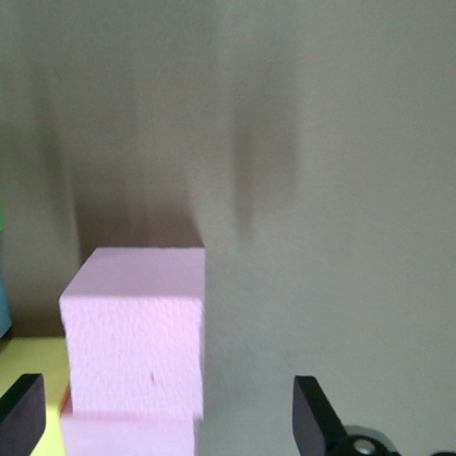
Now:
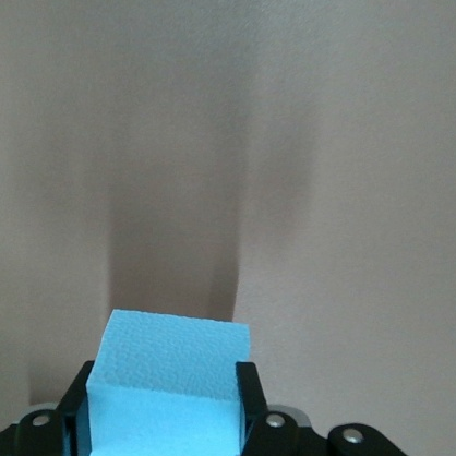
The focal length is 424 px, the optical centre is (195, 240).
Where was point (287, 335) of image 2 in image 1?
[338, 88]
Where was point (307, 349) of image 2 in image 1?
[360, 102]
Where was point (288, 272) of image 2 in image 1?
[335, 11]
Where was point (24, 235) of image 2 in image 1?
[40, 9]
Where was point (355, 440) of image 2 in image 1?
on the gripper
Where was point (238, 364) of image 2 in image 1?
on the gripper
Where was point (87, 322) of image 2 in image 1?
[122, 104]
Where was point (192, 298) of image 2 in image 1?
[232, 58]
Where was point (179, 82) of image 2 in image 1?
out of view
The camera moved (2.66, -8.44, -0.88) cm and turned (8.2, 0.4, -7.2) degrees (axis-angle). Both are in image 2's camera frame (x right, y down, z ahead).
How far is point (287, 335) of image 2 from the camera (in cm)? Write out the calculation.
Match in image 1: (338, 88)
Lens distortion: small
Without the rotation = (338, 88) rotated by (-8.2, -0.4, 7.2) degrees = (343, 172)
Parallax in y = 172 − 335 = -163 px
Pixels from centre = 172 − 240 = -68 px
Depth = (focal length × move down − pixels from centre × move ahead) ÷ parallax = (424 × (-8.44) − (-68) × (-0.88)) ÷ (-163) = (-3578.56 − 59.84) ÷ (-163) = -3638.4 ÷ (-163) = 22.3 cm
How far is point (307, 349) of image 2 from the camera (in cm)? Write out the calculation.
Match in image 1: (360, 102)
Lens distortion: small
Without the rotation = (360, 102) rotated by (-8.2, -0.4, 7.2) degrees = (363, 187)
Parallax in y = 187 − 349 = -162 px
Pixels from centre = 187 − 240 = -53 px
Depth = (focal length × move down − pixels from centre × move ahead) ÷ parallax = (424 × (-8.44) − (-53) × (-0.88)) ÷ (-162) = (-3578.56 − 46.64) ÷ (-162) = -3625.2 ÷ (-162) = 22.4 cm
